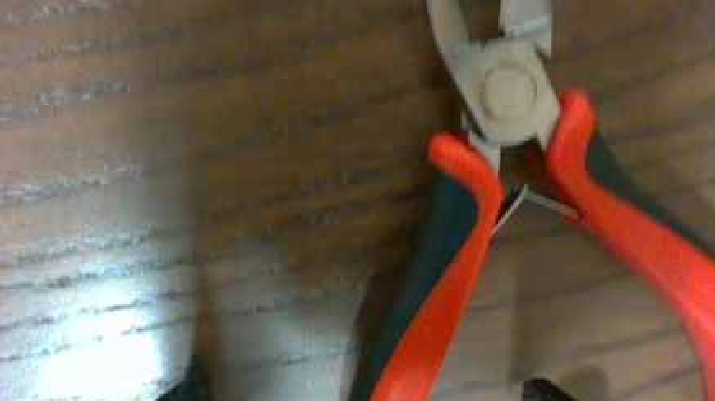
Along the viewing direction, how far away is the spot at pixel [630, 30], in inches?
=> approximately 3.4 inches
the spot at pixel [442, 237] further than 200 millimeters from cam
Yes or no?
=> no
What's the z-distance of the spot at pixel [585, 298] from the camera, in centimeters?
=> approximately 9.8 centimeters
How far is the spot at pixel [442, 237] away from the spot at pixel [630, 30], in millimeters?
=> approximately 46 millimeters
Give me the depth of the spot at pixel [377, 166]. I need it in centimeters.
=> approximately 8.9 centimeters
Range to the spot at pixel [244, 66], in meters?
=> approximately 0.084 meters
